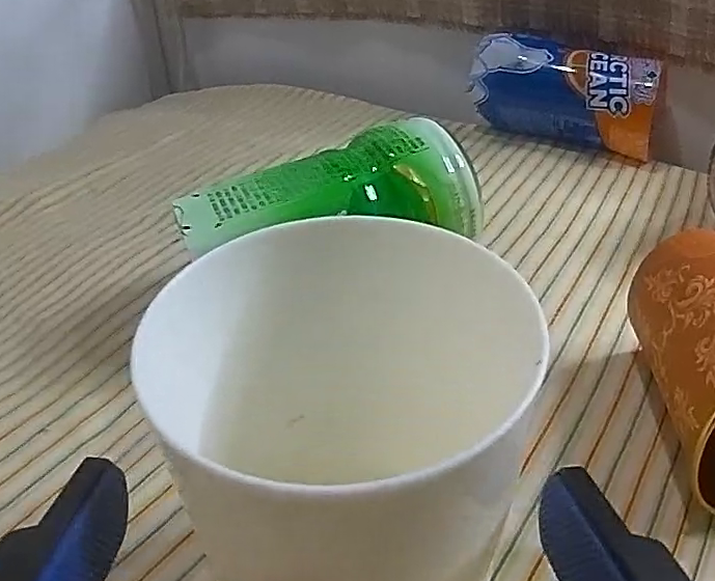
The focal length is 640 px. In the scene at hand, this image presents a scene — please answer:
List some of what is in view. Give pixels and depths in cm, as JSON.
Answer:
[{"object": "cream cup", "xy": [340, 444], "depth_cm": 15.7}]

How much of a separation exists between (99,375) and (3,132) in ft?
1.140

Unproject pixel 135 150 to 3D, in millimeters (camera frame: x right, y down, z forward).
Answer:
(-158, -100, 433)

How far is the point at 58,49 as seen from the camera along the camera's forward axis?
0.498m

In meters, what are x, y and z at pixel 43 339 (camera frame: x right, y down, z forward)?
(-0.142, 0.022, 0.266)

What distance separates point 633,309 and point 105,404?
0.203 metres

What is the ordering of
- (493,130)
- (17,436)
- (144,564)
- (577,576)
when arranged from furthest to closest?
(493,130), (17,436), (144,564), (577,576)

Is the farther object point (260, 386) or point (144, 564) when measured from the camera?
point (144, 564)

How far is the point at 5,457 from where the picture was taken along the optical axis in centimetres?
20.9

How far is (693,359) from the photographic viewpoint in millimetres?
169

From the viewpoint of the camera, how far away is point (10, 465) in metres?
0.207

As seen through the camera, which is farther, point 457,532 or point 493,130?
point 493,130

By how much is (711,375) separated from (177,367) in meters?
0.138

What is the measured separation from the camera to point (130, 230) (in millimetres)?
339

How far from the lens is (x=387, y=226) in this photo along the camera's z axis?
0.451ft

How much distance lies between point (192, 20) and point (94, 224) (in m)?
0.305

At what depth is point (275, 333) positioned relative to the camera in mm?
143

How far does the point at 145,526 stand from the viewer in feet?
0.612
